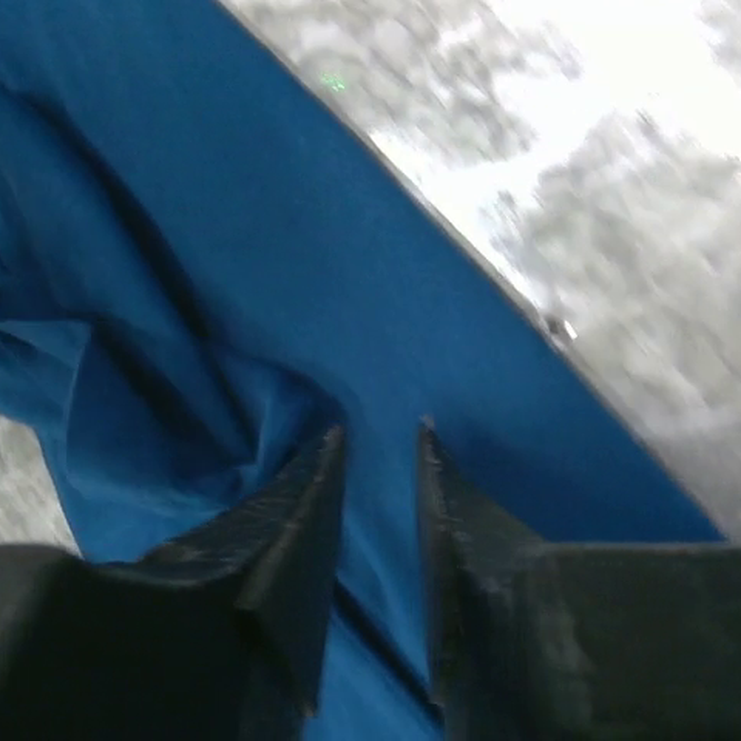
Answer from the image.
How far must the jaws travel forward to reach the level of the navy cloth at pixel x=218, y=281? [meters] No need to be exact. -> 0.07
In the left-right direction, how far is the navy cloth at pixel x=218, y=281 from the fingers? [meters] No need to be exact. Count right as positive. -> -0.05
